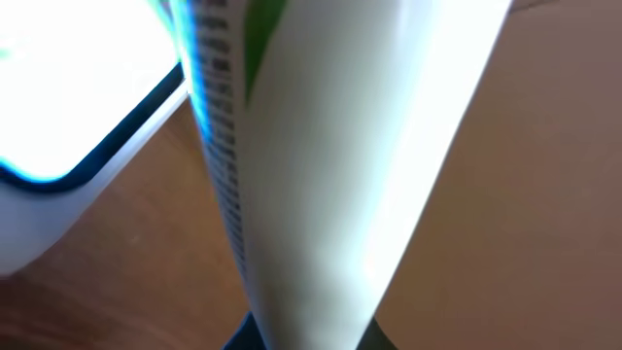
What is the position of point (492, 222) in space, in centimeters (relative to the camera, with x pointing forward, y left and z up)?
(29.0, -17.1, -4.5)

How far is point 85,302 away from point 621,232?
413 millimetres

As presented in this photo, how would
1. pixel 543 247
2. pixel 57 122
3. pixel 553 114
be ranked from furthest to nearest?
pixel 543 247 > pixel 553 114 > pixel 57 122

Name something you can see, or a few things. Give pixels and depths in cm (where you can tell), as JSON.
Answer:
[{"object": "scanner", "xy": [28, 242], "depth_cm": 9.4}, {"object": "pouch", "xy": [311, 166]}]

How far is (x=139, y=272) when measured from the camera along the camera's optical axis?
7.37 inches

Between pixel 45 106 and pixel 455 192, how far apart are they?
27.2 cm

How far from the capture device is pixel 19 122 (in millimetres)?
85

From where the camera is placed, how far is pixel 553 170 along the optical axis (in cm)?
24.1

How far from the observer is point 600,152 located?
0.735ft

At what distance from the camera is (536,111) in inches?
8.18

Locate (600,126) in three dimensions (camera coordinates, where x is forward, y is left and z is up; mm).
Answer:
(210, -197, 31)

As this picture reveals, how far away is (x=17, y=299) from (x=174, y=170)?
11.4cm

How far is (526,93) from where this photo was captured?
0.656 ft

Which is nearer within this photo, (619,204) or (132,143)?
(132,143)

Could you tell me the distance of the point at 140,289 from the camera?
186mm

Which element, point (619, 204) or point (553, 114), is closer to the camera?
point (553, 114)

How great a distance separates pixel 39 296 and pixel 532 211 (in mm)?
345

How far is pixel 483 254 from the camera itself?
0.326 meters
